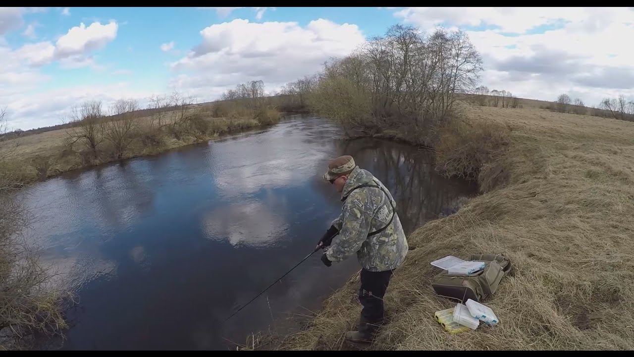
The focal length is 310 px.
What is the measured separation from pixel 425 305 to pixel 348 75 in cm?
3187

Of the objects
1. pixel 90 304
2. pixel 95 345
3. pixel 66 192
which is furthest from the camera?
pixel 66 192

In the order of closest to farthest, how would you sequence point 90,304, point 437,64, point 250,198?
1. point 90,304
2. point 250,198
3. point 437,64

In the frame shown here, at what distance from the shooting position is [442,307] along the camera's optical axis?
3.65 metres

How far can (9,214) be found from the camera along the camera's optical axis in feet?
20.3

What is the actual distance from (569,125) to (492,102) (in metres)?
32.8

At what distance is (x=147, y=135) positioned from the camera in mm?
25375

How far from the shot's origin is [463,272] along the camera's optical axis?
151 inches

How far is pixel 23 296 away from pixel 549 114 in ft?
127

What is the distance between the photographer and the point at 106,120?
2317cm

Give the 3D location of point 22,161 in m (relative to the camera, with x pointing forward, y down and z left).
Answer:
(15.96, -0.89, 15.33)

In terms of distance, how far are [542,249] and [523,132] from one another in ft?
48.1

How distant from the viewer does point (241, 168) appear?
17.6 meters

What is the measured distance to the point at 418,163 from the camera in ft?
59.2

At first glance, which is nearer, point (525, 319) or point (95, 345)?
point (525, 319)

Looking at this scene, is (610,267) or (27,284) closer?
(610,267)

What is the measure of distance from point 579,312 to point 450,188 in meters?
10.5

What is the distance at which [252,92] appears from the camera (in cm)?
5309

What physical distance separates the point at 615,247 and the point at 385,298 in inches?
143

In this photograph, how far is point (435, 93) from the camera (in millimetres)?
21812

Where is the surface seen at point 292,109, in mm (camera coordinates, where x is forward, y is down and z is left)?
(57750, -12924, 4619)

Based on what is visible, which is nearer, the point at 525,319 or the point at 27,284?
the point at 525,319

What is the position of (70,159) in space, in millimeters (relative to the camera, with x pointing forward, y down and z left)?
(20641, -1284, 16625)
